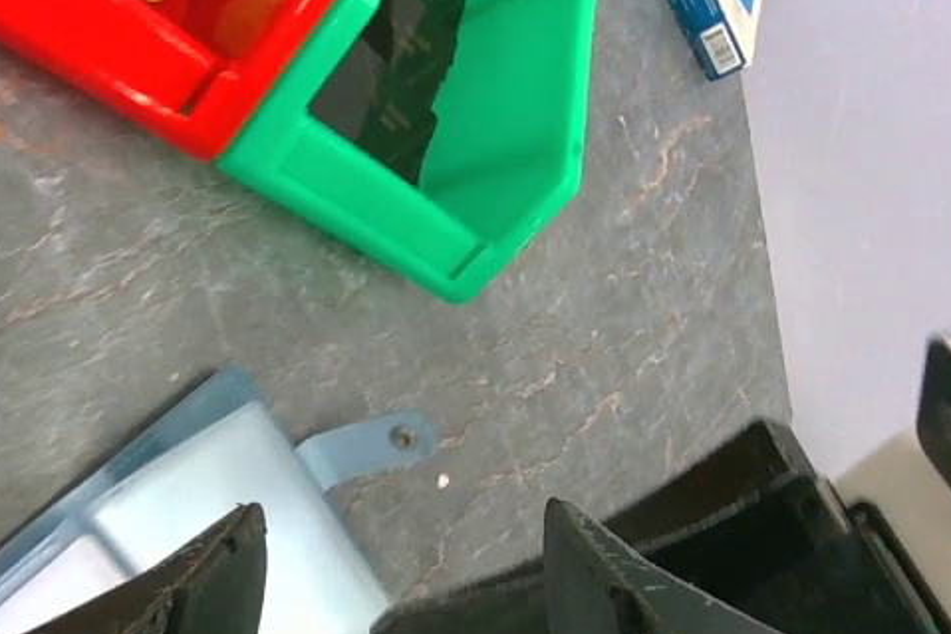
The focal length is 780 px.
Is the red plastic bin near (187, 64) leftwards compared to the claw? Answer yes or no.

Yes

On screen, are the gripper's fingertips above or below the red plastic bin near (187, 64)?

Below

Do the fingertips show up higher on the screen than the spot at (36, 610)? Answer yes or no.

Yes

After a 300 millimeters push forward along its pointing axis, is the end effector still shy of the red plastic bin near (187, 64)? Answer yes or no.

No

